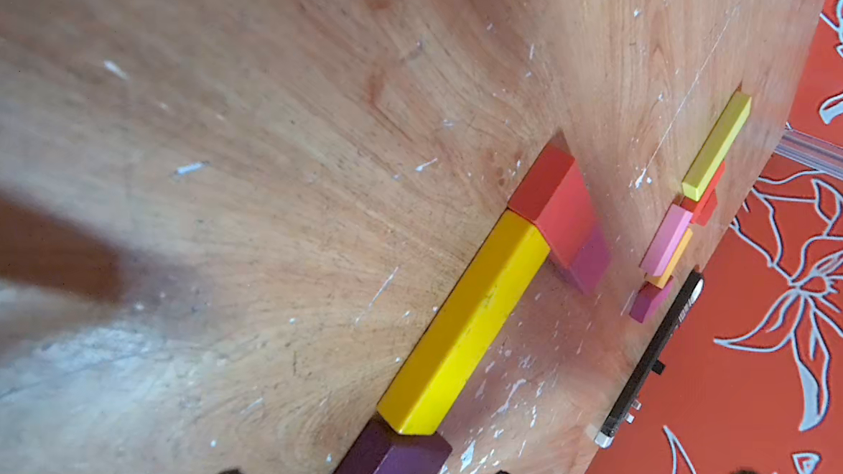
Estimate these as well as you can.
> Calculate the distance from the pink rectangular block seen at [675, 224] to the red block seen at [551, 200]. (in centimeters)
26.0 centimeters
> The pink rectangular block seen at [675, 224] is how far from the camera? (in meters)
0.412 meters
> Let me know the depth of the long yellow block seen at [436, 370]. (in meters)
0.185 meters
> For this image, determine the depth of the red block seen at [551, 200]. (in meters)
0.191 meters
